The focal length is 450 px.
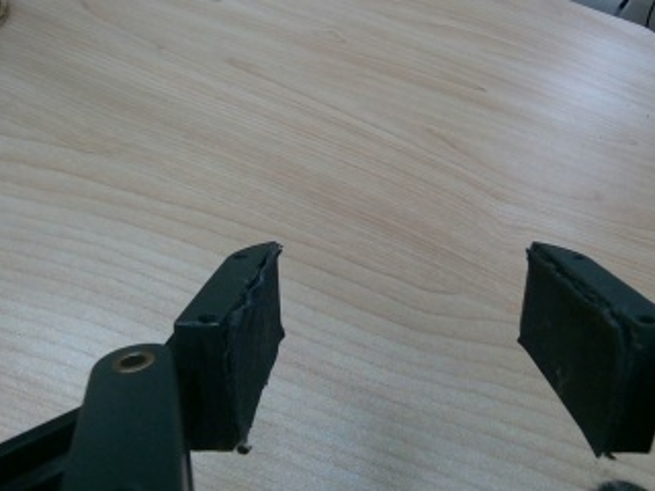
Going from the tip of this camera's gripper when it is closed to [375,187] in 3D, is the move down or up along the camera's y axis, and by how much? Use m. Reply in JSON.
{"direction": "up", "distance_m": 0.034}

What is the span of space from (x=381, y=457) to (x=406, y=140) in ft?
0.51

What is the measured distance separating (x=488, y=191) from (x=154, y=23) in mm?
209

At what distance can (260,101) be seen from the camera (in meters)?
0.23

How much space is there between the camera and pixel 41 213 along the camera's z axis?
17.7 centimetres

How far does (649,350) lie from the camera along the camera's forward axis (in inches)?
2.54

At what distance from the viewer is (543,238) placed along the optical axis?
20.2cm

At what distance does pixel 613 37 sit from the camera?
336 millimetres

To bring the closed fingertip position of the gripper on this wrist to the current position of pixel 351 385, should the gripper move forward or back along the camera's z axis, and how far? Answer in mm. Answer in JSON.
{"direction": "forward", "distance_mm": 40}

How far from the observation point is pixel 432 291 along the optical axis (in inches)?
6.98

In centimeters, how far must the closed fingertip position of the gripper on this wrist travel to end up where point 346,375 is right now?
5.8

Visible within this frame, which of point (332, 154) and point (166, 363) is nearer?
point (166, 363)

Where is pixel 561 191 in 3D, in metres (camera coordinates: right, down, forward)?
(0.123, -0.028, 0.223)

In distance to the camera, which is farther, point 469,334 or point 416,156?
point 416,156

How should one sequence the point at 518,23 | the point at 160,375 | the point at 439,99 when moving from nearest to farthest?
the point at 160,375 < the point at 439,99 < the point at 518,23

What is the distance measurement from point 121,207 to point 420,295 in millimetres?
124

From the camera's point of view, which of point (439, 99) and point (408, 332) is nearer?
point (408, 332)

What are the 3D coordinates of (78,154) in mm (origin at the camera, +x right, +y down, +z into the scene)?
(-105, -39, 197)

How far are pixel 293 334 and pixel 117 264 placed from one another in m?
0.07

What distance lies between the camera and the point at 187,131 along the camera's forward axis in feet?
0.70

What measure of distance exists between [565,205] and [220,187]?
16.9 centimetres

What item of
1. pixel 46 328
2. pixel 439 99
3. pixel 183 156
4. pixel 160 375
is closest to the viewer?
pixel 160 375

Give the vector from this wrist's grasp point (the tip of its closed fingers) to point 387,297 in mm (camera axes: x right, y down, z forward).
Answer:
(6, 14, 62)

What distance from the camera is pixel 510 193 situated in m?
0.22

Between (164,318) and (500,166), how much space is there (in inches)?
6.92

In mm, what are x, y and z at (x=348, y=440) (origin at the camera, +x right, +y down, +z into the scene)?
(7, 62, 141)

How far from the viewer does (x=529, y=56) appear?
29.9 centimetres
